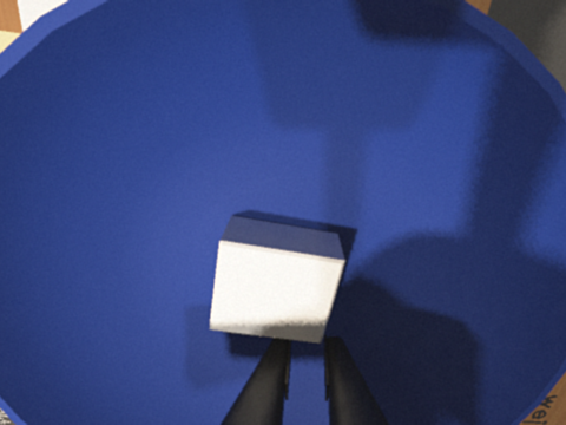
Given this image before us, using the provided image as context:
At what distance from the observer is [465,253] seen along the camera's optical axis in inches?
4.71

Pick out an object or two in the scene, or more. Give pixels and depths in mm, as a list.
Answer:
- bowl (278, 131): 111 mm
- block (275, 280): 112 mm

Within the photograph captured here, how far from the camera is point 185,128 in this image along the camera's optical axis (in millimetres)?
107

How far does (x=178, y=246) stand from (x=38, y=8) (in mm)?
86

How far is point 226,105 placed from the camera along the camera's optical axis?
10.3cm

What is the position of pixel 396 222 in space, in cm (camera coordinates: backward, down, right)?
(-12.5, 0.4, 4.5)

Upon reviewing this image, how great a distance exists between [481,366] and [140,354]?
0.459ft

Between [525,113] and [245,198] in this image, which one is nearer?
[525,113]

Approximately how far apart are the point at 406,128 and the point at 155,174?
3.37 inches

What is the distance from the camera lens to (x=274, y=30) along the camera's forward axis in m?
0.08

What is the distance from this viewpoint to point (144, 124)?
102 millimetres

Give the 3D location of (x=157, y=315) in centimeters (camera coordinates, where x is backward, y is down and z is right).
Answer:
(-14.2, 4.3, -5.2)

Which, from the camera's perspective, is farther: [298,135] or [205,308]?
[205,308]

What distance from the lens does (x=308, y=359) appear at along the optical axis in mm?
154

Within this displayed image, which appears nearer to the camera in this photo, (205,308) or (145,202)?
(145,202)

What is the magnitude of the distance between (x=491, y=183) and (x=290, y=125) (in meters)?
0.07

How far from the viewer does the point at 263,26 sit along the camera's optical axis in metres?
0.08

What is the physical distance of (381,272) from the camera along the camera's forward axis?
5.31 inches
